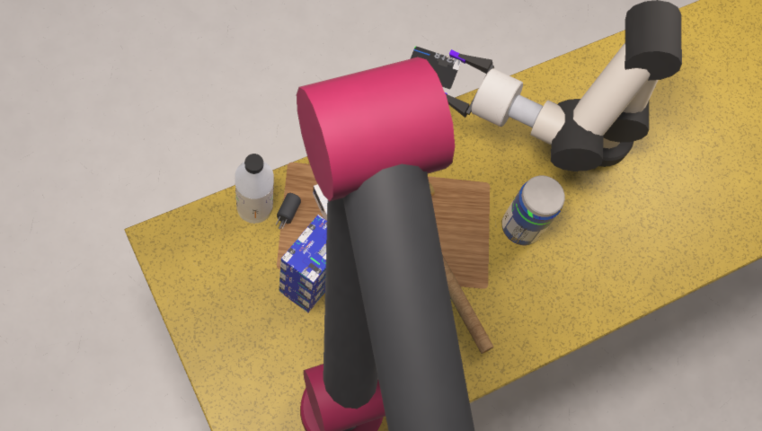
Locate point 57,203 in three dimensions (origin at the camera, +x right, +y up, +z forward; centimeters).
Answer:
(-78.3, 2.9, 230.9)

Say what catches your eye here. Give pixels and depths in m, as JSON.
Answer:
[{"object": "bottle", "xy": [254, 189], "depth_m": 1.543}, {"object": "box", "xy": [305, 267], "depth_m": 1.468}]

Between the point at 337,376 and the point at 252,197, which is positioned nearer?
the point at 337,376

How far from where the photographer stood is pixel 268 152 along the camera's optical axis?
2.424 meters

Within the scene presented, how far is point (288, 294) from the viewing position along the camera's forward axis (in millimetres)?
1600

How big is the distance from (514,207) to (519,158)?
0.177 meters

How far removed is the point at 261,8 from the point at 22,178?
0.768 meters

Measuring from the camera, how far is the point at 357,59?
2.555 metres

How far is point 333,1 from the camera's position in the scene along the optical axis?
2615mm

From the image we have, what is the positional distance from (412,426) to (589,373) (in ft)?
5.084

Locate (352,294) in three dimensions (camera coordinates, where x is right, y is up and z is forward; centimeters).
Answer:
(-3.1, -8.7, 104.9)

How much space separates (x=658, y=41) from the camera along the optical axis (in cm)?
144.2

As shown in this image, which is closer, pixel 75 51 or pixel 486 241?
pixel 486 241

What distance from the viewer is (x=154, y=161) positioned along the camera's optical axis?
2379 millimetres

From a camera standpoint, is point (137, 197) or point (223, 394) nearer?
point (223, 394)

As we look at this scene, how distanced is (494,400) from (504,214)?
69.8cm

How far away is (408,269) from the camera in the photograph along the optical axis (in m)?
0.825

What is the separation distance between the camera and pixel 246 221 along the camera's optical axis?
166.8cm
